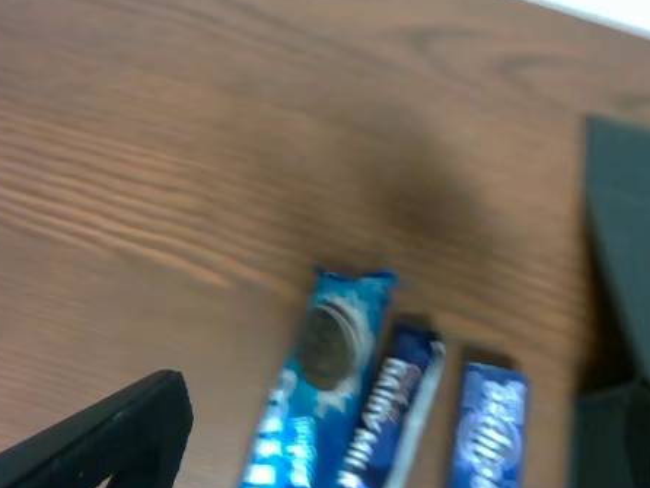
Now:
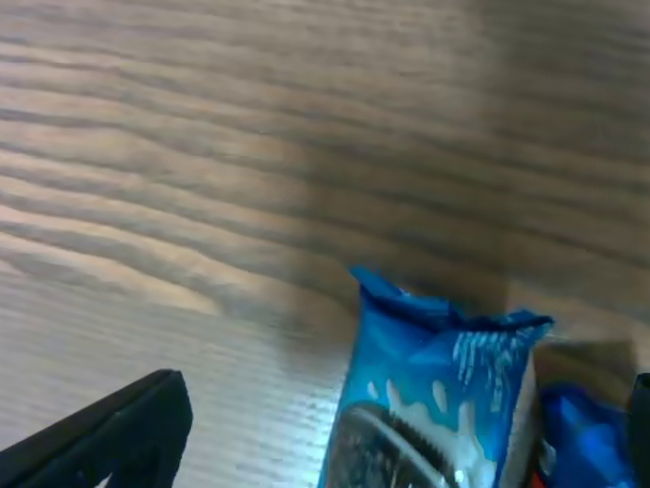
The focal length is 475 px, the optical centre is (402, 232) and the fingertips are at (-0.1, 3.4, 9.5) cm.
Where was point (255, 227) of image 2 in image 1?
[265, 250]
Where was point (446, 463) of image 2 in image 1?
[354, 322]
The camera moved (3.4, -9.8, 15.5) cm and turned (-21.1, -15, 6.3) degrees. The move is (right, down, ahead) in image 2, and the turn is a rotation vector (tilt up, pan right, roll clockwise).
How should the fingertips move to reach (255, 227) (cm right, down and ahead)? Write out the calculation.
Match in image 1: (265, 250)
Lens distortion: small
Corrected for the turn = (265, 250) rotated by (21.1, 15, -6.3) degrees = (383, 80)
Shift in y = 80 - 227 = -147 px
Pixels from centre = 80 - 232 = -152 px
Depth = (focal length × move down - pixels from centre × move ahead) / shift = (475 × (-9.8) - (-152) × 15.5) / (-147) = (-4655 - (-2356)) / (-147) = -2299 / (-147) = 15.6 cm
Right of the camera = (x - centre x) × depth / focal length = (255 - 402) × 15.6 / 475 = -4.8 cm
Down from the camera = (y - centre y) × depth / focal length = (227 - 232) × 15.6 / 475 = -0.2 cm
From the fingertips = (right, down, depth) - fingertips = (-4.8, -0.2, 15.6) - (-0.1, 3.4, 9.5) = (-4.7, -3.6, 6.1) cm
If I closed now, would that point be between the fingertips? no
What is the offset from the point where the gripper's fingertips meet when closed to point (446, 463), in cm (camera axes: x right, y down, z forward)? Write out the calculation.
Match in image 1: (354, 322)
Lens distortion: small
Corrected for the turn = (354, 322) rotated by (21.1, 15, -6.3) degrees = (481, 142)
Shift in y = 142 - 463 = -321 px
Pixels from centre = 142 - 232 = -90 px
Depth = (focal length × move down - pixels from centre × move ahead) / shift = (475 × (-9.8) - (-90) × 15.5) / (-321) = (-4655 - (-1395)) / (-321) = -3260 / (-321) = 10.2 cm
Right of the camera = (x - centre x) × depth / focal length = (446 - 402) × 10.2 / 475 = 0.9 cm
Down from the camera = (y - centre y) × depth / focal length = (463 - 232) × 10.2 / 475 = 5.0 cm
From the fingertips = (right, down, depth) - fingertips = (0.9, 5.0, 10.2) - (-0.1, 3.4, 9.5) = (1.0, 1.6, 0.7) cm
If I closed now, would that point be between the fingertips? maybe
